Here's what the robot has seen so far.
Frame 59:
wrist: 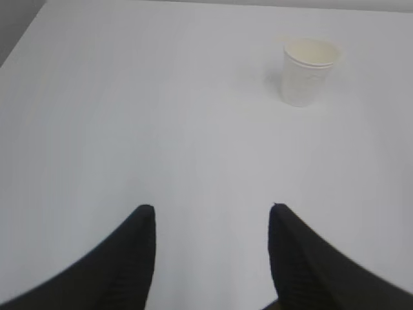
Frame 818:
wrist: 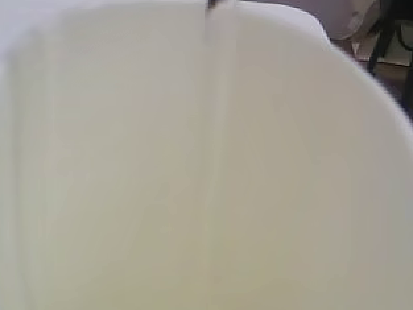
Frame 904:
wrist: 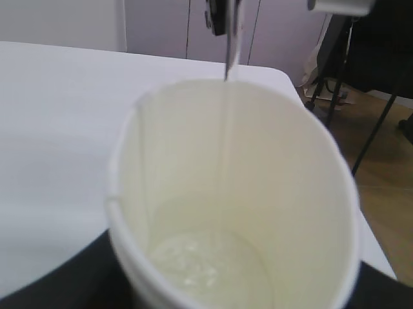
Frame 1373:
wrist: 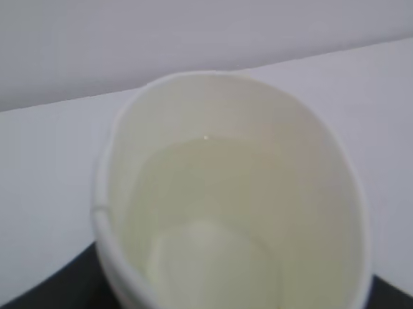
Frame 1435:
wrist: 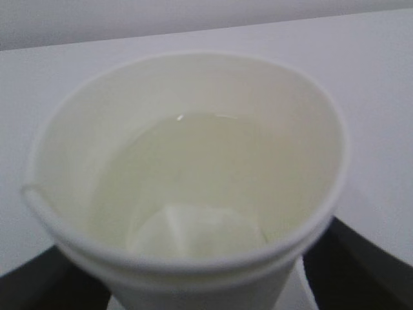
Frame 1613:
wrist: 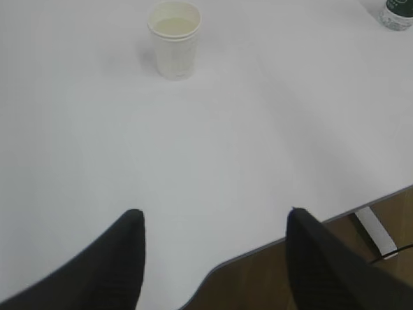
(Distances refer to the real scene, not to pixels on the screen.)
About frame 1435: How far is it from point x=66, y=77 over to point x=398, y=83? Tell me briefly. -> My estimate is 26.7 cm.
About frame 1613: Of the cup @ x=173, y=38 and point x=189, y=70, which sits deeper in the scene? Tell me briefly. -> Farther: point x=189, y=70
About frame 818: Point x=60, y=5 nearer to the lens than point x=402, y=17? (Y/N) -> Y
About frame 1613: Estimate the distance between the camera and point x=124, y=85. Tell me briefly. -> That's 49.0 cm.
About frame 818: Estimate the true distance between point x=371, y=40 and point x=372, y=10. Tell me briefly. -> approx 9.8 cm
